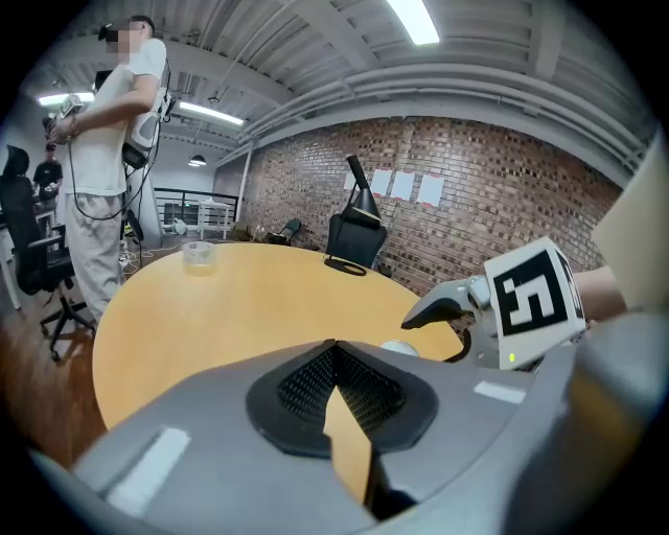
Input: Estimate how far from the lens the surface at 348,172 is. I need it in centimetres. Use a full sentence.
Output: From the lens, the surface at 348,172 is about 189.7 cm away.
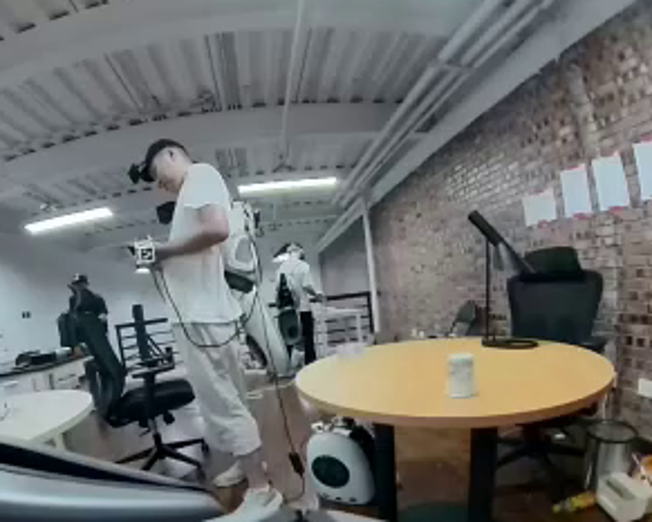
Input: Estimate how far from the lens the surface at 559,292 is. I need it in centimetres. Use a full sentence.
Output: From the lens, the surface at 559,292 is about 159.8 cm away.
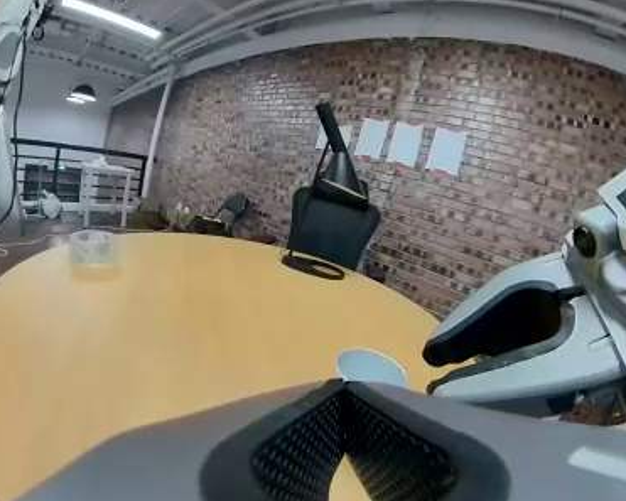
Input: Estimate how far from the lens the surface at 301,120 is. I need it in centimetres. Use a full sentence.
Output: From the lens, the surface at 301,120 is about 220.0 cm away.
